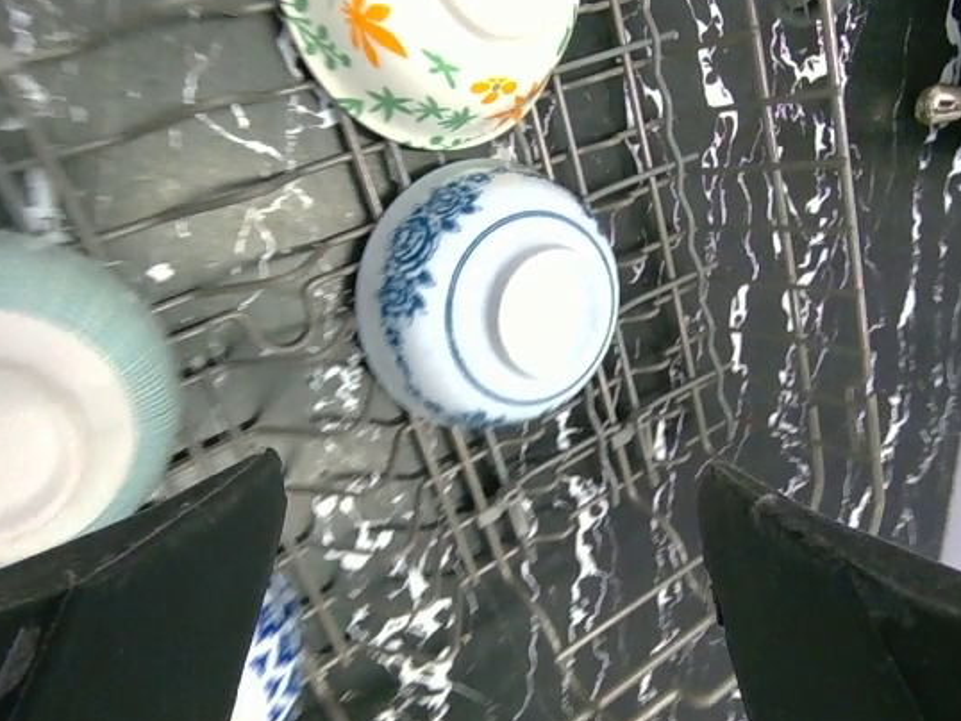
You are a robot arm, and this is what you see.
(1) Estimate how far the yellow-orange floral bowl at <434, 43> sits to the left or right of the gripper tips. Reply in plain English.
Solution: To be in line with the yellow-orange floral bowl at <434, 43>, the fingertips should slide 19 mm left.
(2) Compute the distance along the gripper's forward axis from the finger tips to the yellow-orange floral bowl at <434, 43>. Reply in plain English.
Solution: In the gripper's forward direction, the gap from the tips to the yellow-orange floral bowl at <434, 43> measures 150 mm.
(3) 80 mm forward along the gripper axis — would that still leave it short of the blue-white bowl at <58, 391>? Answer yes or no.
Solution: no
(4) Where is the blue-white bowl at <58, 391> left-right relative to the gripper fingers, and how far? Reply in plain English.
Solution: To be in line with the blue-white bowl at <58, 391>, the fingertips should slide 115 mm left.
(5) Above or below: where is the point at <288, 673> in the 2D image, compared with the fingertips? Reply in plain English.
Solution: The point at <288, 673> appears below the fingertips in the 2D image.
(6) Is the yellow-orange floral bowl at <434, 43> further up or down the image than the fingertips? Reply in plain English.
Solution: The yellow-orange floral bowl at <434, 43> is further up in the image.
